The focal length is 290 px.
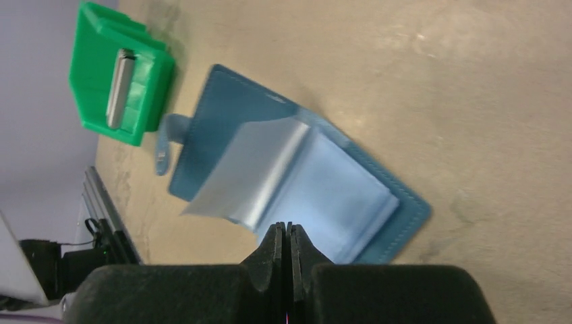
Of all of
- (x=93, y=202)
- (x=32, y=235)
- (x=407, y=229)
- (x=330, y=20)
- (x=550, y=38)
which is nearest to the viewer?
(x=550, y=38)

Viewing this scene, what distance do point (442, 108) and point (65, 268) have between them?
0.526 meters

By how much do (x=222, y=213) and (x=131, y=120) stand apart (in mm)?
228

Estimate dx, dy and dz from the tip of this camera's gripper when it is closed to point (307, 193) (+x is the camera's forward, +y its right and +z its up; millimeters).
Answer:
(39, 12, 9)

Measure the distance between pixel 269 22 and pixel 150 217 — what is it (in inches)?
11.90

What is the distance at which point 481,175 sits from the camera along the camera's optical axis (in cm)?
12.5

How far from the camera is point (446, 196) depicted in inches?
5.31

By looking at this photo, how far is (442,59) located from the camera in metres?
0.138

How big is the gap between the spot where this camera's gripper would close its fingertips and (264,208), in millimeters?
63

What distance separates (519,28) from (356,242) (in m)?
0.123

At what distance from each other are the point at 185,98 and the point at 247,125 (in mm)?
193

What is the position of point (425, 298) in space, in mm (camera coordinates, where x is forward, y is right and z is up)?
(32, 15, -15)

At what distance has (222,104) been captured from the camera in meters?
0.182

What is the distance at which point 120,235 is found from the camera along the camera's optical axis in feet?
1.563

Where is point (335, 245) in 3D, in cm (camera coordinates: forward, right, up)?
(17.4, 2.6, -4.7)

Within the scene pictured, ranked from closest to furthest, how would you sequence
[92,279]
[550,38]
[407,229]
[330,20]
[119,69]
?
[92,279] → [550,38] → [407,229] → [330,20] → [119,69]

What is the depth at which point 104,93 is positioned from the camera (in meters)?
0.414

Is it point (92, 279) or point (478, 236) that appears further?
point (478, 236)

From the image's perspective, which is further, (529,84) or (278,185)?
(278,185)

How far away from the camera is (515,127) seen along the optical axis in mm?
118

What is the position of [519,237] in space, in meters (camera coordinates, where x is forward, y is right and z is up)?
(0.115, 0.091, -0.028)

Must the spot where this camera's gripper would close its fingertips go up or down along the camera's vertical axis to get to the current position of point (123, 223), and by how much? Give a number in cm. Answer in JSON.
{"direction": "down", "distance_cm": 6.7}

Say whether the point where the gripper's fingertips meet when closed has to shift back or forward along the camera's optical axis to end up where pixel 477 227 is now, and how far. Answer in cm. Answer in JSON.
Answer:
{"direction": "back", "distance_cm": 2.3}

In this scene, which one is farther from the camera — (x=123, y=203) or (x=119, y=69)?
(x=123, y=203)

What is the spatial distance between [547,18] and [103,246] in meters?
0.589

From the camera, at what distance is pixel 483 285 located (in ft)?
0.403

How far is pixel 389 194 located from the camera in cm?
15.2
